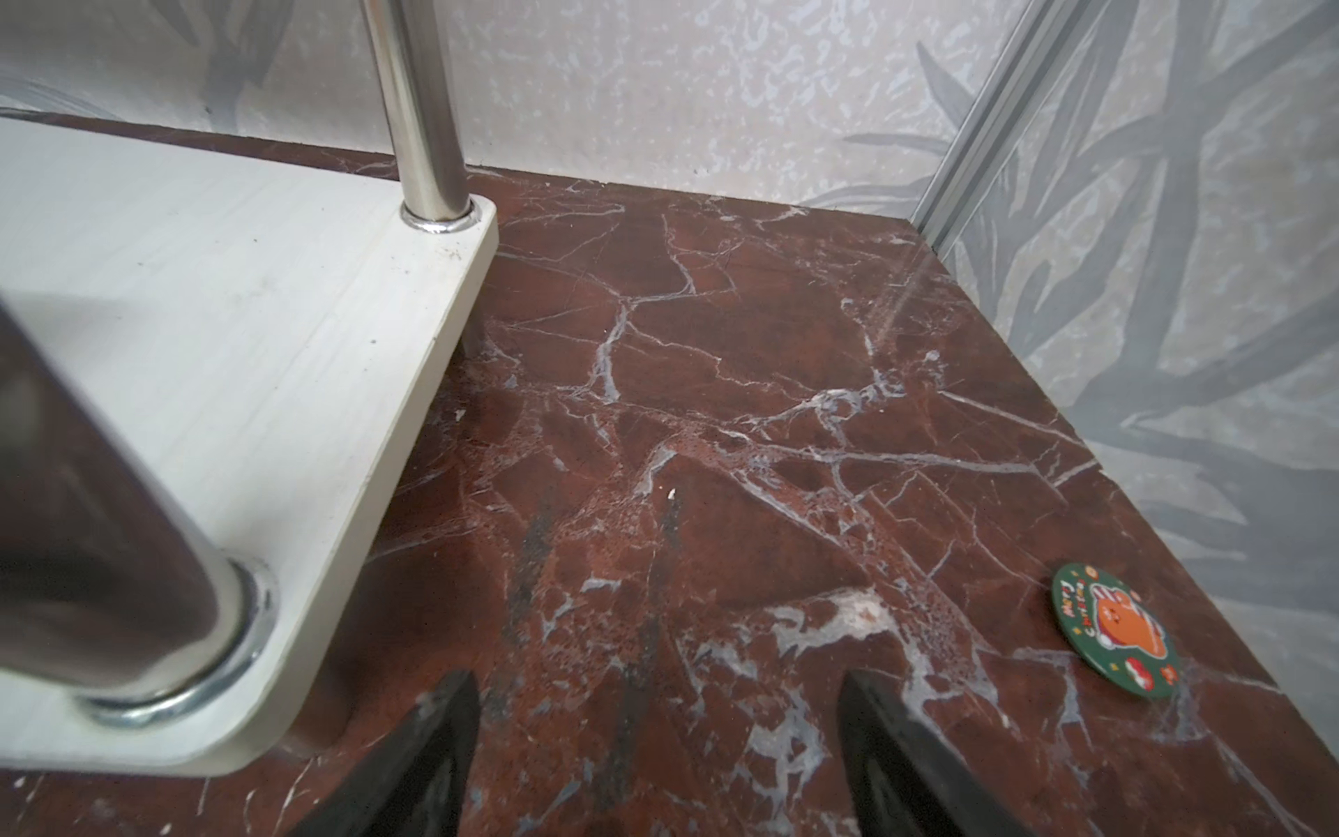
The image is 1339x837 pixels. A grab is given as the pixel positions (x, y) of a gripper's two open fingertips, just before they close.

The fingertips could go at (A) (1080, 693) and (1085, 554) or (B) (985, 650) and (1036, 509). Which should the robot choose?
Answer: A

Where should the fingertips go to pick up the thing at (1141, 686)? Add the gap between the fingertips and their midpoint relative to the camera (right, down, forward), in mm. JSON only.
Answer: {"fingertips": [[1037, 547], [1188, 732]], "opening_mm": 71, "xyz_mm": [187, 80, 194]}

